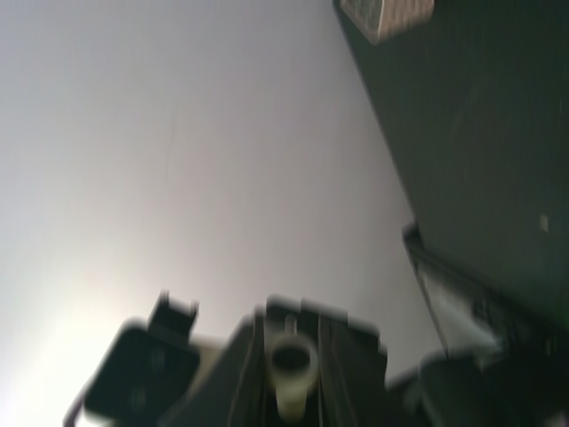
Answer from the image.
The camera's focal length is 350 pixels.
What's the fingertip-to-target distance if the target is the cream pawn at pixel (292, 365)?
~1.4cm.
